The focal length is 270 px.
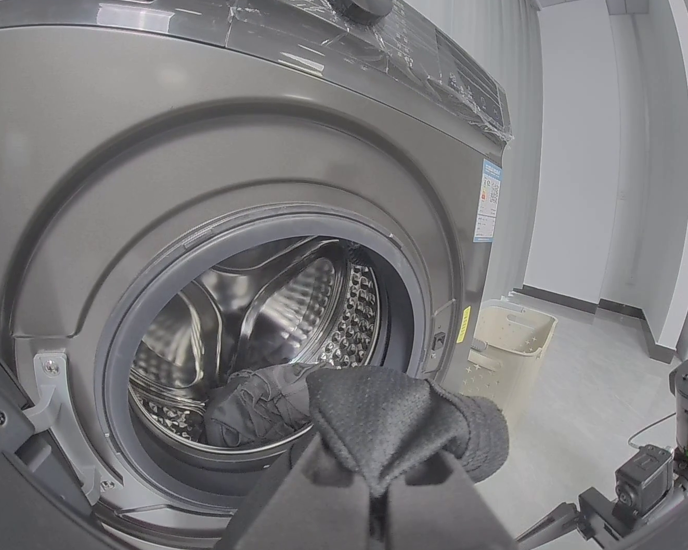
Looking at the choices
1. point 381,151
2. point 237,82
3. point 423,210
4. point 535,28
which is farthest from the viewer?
point 535,28

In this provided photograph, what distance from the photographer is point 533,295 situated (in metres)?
2.13

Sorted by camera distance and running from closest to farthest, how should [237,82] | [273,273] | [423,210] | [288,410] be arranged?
[237,82]
[423,210]
[288,410]
[273,273]

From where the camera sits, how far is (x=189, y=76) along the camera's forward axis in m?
0.12

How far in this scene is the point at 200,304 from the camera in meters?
0.43

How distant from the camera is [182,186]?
14.5 cm

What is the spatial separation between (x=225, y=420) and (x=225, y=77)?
0.43 m

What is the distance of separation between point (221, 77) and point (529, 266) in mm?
2663

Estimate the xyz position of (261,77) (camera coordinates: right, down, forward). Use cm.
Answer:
(-5.4, -12.0, 13.8)

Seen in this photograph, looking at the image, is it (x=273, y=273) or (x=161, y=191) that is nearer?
(x=161, y=191)

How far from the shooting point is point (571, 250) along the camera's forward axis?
1807 millimetres

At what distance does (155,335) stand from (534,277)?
8.700ft

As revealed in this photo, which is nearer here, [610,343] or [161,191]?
[161,191]

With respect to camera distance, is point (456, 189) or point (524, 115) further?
point (524, 115)

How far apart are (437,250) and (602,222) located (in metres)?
2.37

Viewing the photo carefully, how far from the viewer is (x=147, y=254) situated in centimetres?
14.3

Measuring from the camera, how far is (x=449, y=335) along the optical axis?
1.191 feet

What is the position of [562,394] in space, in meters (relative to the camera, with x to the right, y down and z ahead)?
(0.871, 0.522, 0.856)

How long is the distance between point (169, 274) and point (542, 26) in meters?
3.35

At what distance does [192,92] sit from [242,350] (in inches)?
18.42

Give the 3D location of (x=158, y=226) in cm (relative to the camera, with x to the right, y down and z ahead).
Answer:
(-11.2, -2.6, 14.4)

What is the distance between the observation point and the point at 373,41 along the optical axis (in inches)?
6.28

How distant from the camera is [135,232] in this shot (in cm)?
13.7
